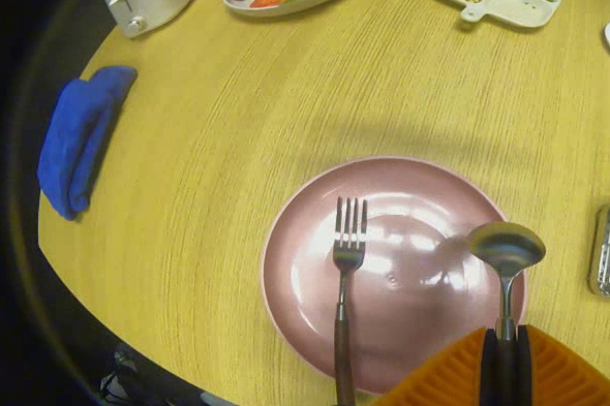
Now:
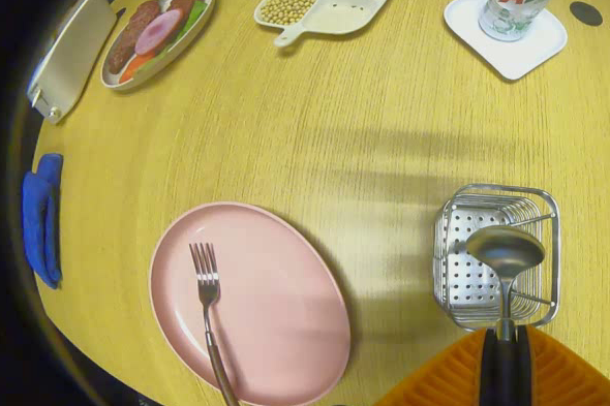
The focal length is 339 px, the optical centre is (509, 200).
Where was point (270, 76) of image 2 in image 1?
[448, 46]
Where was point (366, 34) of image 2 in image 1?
[540, 32]
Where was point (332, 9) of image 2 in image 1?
[506, 0]
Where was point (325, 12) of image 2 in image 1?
[501, 1]
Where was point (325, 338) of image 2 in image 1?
[485, 312]
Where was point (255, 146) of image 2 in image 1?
[431, 110]
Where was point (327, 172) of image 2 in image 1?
[508, 151]
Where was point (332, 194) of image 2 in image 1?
[511, 174]
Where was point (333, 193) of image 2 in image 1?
[512, 173]
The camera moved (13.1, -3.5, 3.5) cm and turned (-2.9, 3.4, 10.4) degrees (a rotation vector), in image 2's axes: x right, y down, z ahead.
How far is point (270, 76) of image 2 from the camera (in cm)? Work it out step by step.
In image 1: (448, 46)
Lens distortion: too large to triangulate
Depth ≈ 26.5 cm
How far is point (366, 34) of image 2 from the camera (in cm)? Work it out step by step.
In image 1: (540, 32)
Lens distortion: too large to triangulate
Depth ≈ 31.2 cm
